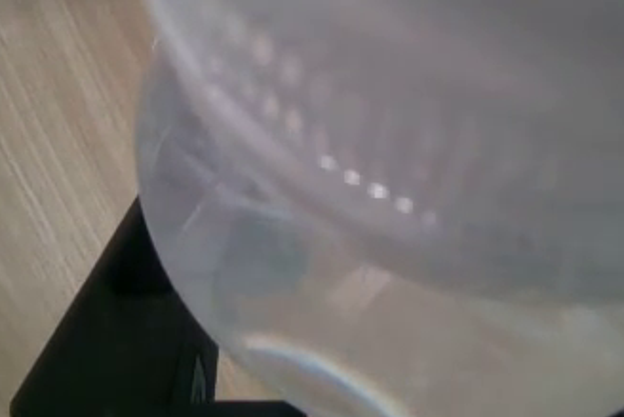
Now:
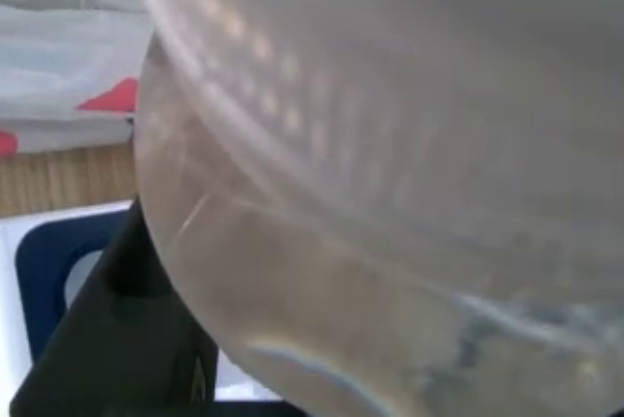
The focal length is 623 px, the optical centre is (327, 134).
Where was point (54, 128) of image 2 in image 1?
out of view
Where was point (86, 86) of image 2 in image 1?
out of view
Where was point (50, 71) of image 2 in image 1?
out of view
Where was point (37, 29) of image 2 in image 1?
out of view
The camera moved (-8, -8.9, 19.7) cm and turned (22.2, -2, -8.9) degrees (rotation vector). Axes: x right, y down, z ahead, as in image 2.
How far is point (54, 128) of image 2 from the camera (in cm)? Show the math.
Same point in image 1: out of view, so can't triangulate
Estimated depth ≈ 22.3 cm
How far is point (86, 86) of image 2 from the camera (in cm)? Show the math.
Same point in image 1: out of view, so can't triangulate
Estimated depth ≈ 20.5 cm
